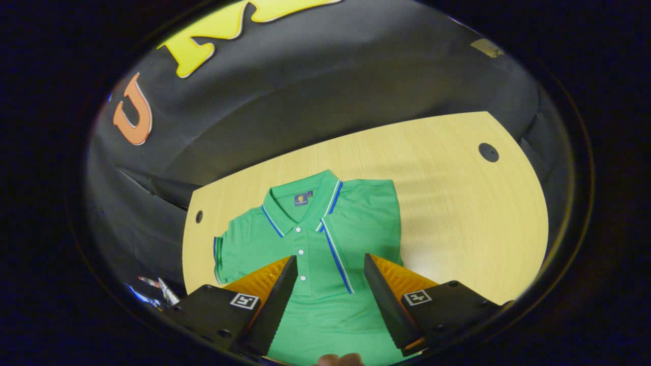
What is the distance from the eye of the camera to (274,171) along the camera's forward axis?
0.399m

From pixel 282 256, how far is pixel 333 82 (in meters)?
0.372

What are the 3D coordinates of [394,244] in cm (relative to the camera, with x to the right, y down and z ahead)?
(10.2, 9.7, 21.3)

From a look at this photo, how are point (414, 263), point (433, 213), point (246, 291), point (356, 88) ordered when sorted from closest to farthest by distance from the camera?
point (246, 291) < point (414, 263) < point (433, 213) < point (356, 88)

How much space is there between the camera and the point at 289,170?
0.379m

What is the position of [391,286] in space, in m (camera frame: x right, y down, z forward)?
(0.043, 0.074, 0.080)

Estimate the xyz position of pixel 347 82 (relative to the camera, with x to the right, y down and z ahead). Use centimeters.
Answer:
(3.7, -21.3, 23.2)

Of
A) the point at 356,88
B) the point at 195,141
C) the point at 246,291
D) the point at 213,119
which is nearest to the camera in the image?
the point at 246,291

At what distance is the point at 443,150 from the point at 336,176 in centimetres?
23.1

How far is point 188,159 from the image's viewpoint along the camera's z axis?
14.26 inches

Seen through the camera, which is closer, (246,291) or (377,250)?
(246,291)

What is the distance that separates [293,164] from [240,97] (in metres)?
0.219

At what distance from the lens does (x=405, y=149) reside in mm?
294

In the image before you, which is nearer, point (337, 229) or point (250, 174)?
point (337, 229)

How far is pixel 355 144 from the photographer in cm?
34.9

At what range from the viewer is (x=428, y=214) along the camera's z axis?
214 mm

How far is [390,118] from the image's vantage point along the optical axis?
324mm

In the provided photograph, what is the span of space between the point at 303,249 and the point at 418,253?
7.35 inches

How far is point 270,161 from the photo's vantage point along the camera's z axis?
1.399 feet

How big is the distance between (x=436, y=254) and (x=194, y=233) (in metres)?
0.675

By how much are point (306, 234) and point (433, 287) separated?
23.6 centimetres

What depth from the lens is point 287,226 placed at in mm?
293

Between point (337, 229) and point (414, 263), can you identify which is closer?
point (414, 263)
